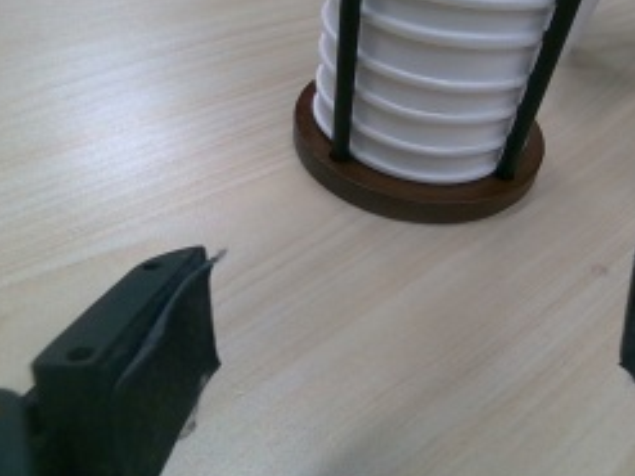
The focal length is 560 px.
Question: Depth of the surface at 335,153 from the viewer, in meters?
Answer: 0.210 m.

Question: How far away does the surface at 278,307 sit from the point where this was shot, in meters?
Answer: 0.179 m.

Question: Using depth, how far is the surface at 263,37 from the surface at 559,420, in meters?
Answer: 0.242 m.

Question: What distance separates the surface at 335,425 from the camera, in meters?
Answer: 0.152 m.

